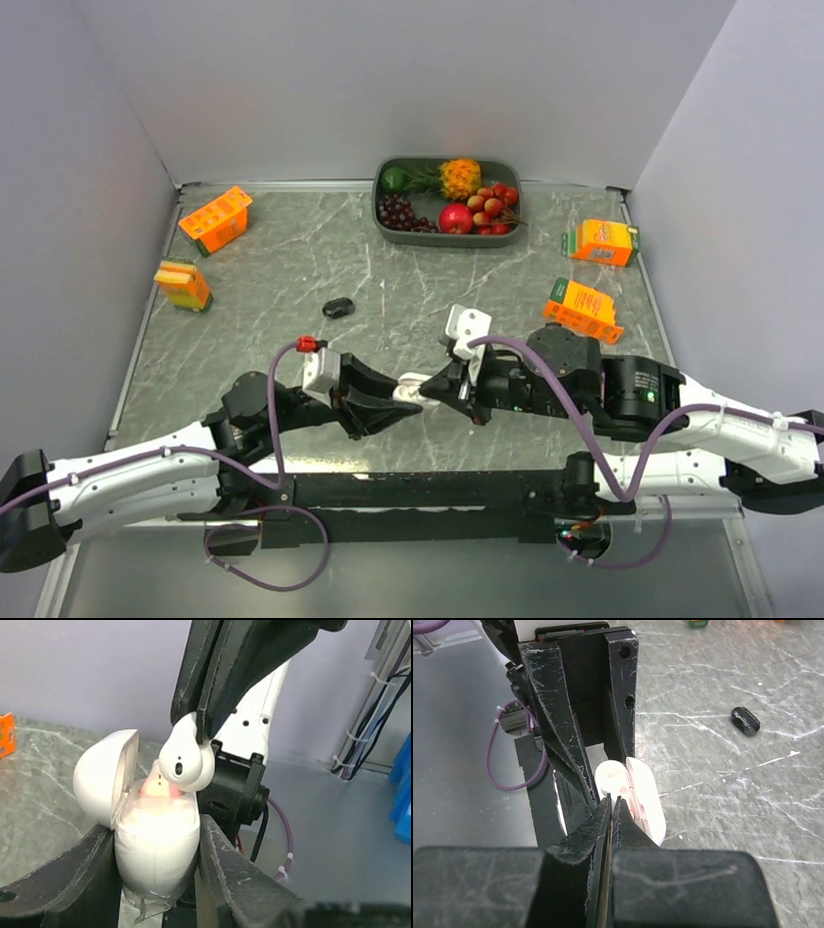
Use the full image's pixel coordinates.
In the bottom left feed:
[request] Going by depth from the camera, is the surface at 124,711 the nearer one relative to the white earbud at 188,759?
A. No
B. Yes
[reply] A
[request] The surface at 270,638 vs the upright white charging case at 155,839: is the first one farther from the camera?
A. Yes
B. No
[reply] A
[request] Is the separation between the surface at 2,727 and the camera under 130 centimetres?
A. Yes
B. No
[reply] A
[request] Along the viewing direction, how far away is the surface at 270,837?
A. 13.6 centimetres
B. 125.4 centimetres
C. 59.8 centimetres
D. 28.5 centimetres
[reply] C
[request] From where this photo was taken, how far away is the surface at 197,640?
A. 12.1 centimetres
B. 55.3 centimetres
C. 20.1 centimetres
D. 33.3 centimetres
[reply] A
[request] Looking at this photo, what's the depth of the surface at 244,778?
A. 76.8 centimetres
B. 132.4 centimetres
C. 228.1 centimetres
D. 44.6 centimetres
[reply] D
